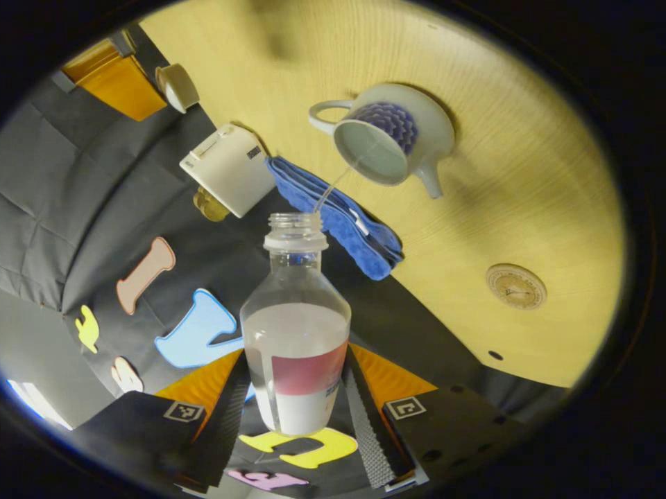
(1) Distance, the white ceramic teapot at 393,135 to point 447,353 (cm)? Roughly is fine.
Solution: approximately 68 centimeters
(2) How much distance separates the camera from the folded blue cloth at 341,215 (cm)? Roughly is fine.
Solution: approximately 43 centimeters
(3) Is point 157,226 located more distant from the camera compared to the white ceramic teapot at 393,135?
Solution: yep
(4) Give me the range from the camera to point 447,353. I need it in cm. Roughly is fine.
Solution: approximately 54 centimeters
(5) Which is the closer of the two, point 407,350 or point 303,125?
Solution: point 303,125
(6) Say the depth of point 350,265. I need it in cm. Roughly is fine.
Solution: approximately 58 centimeters
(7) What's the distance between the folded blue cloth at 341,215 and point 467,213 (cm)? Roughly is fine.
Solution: approximately 25 centimeters
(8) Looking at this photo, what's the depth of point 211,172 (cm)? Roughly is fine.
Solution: approximately 39 centimeters
